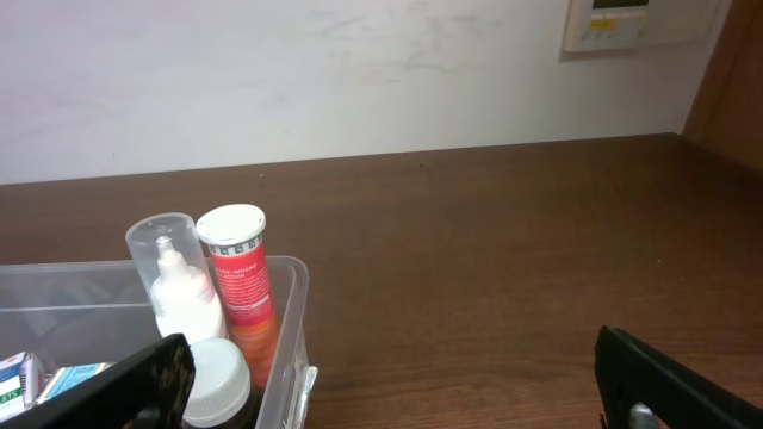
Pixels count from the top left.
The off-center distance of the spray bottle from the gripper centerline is 9.7 centimetres left.
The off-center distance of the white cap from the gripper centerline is 6.4 centimetres left.
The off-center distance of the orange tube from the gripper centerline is 7.3 centimetres left.
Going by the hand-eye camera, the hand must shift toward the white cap down.
